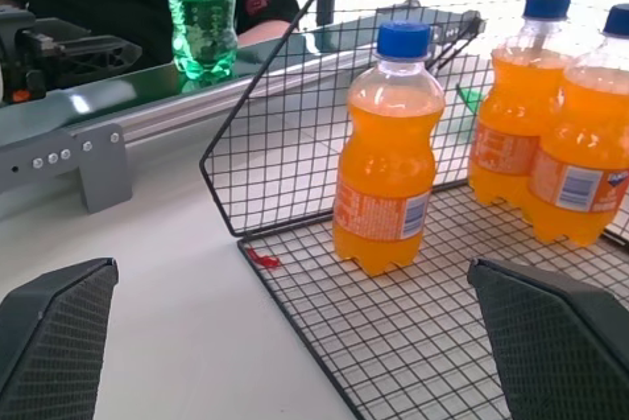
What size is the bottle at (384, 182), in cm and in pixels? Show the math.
Actual size ~ 16.0 cm
Edges: (372, 275), (406, 22)
Apparent size = sqrt((406 - 372)**2 + (275 - 22)**2) = 255 px
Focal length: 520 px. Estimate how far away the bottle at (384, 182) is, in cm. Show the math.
Distance from the camera = focal length * actual size / apparent size = 520 * 16.0 / 255 = 32.6 cm
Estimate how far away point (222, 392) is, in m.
0.283
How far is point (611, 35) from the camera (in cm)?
30.8
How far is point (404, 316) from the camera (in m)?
0.328
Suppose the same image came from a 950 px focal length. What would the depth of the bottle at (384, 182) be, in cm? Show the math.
Distance from the camera = focal length * actual size / apparent size = 950 * 16.0 / 255 = 59.6 cm
